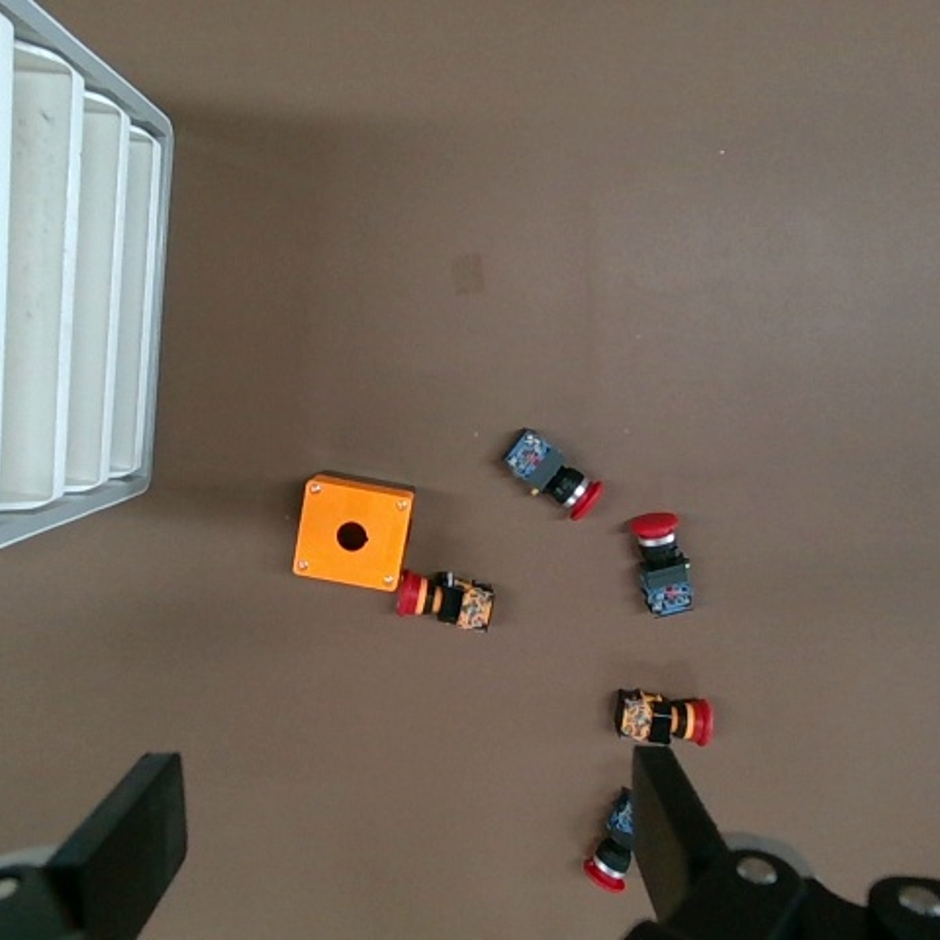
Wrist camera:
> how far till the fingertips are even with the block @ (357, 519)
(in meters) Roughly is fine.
0.39
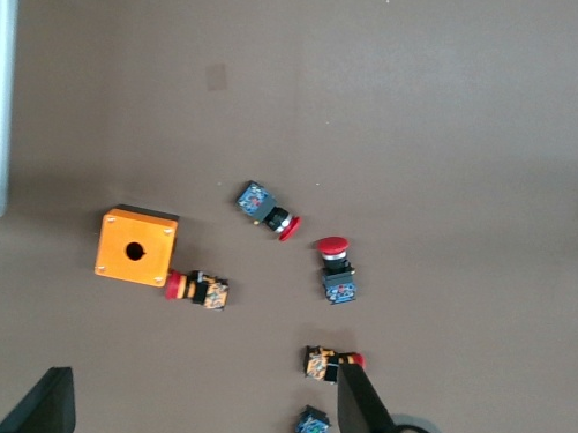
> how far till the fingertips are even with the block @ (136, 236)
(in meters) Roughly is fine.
0.33
